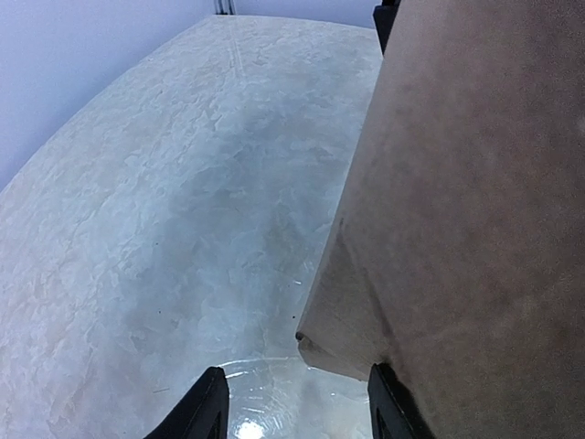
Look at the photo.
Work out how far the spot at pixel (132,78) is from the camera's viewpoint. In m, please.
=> The depth is 0.436 metres.
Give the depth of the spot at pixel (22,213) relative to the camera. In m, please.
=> Around 0.293 metres.
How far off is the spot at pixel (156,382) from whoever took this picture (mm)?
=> Looks like 187 millimetres.
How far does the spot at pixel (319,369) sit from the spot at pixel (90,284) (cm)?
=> Best guess: 19.7 centimetres.
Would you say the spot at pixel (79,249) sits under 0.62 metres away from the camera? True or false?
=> true
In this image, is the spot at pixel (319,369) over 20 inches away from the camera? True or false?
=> false
